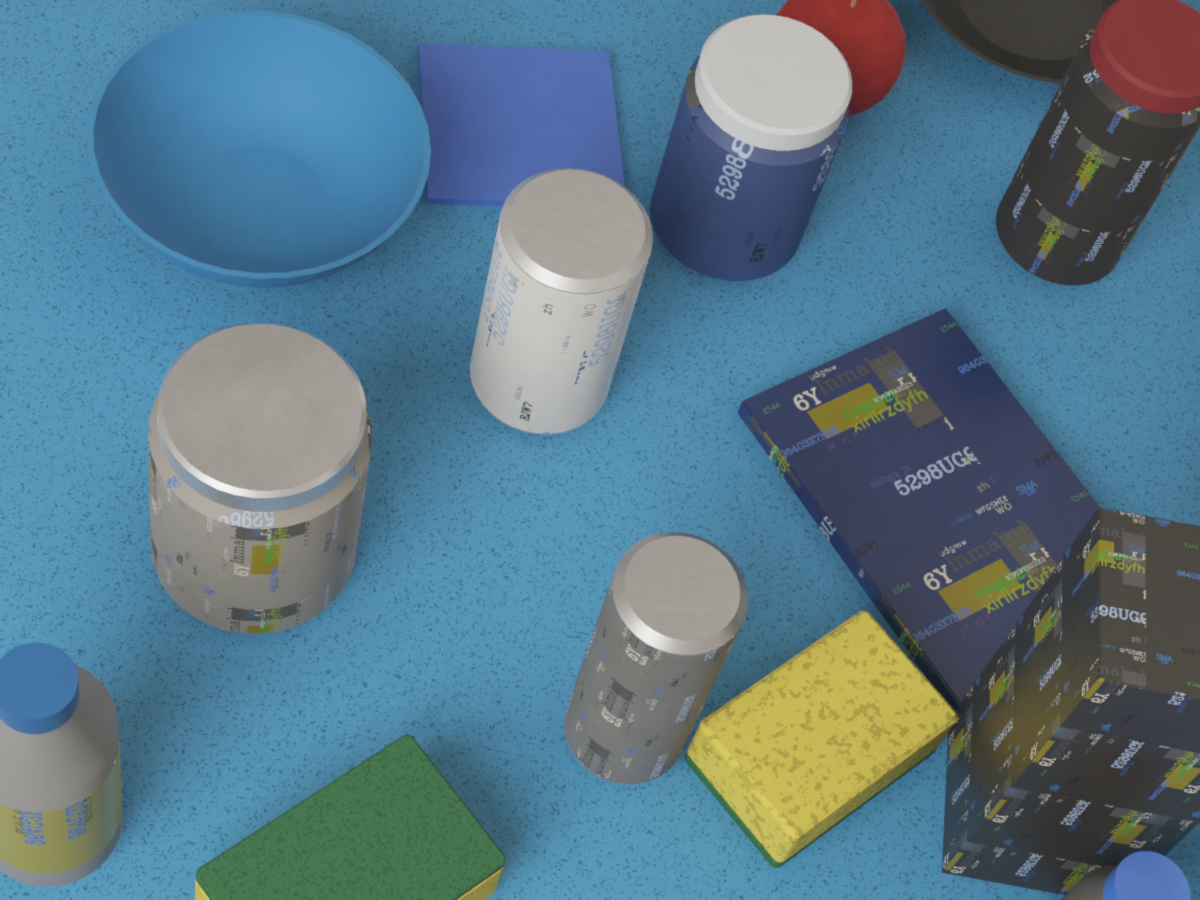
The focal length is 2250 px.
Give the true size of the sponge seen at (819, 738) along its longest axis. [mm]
103 mm
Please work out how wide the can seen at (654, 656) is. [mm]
51 mm
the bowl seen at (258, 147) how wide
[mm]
157 mm
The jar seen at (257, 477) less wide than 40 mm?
No
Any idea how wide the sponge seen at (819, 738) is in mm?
67 mm
